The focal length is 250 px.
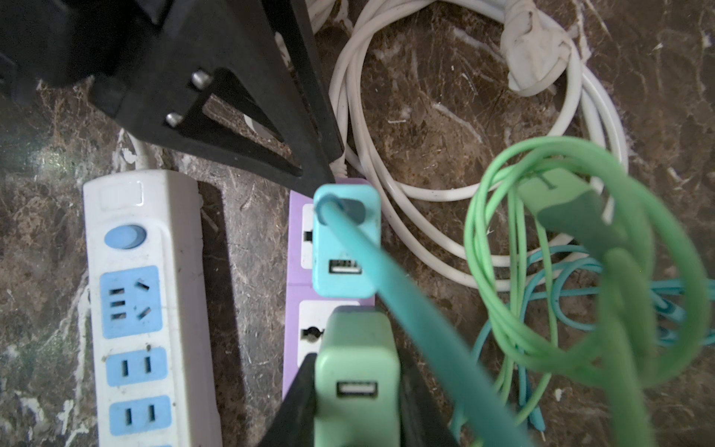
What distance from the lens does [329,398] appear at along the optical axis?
0.073m

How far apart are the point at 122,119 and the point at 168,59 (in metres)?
0.034

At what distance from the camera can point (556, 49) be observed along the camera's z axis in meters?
0.143

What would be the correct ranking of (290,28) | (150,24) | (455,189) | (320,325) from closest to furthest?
1. (150,24)
2. (290,28)
3. (320,325)
4. (455,189)

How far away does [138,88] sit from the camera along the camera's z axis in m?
0.081

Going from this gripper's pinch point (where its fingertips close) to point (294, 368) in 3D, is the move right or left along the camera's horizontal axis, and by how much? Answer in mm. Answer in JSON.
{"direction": "left", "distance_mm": 33}

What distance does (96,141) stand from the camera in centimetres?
17.6

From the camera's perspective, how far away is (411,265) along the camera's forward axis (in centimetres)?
16.6

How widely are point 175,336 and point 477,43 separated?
0.259 m

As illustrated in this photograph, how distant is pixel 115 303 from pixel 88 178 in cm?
9.4

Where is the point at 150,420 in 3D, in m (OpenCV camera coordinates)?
(-0.112, 0.101, 0.135)

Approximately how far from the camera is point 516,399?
0.160 m

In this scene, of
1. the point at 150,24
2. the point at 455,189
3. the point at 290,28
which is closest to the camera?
the point at 150,24

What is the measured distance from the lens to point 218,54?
7.3cm

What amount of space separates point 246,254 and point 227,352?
6.1 cm

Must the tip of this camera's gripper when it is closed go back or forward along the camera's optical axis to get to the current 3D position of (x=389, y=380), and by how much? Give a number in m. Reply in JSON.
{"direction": "back", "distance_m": 0.021}

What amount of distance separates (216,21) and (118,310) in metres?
0.153

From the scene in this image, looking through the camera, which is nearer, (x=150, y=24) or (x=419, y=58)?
(x=150, y=24)

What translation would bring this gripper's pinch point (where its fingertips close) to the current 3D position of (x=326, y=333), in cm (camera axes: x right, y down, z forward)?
(-0.9, -1.5, -1.0)

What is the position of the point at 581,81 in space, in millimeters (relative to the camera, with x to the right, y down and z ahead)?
(134, -78, 150)

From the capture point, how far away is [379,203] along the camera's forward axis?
0.093 m

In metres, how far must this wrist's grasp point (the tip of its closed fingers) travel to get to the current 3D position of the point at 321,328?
0.045

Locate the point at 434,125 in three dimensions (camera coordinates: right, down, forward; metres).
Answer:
(0.053, -0.062, 0.173)

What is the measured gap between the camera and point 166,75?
0.254 ft

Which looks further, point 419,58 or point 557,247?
point 419,58

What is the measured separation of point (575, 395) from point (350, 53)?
25.0cm
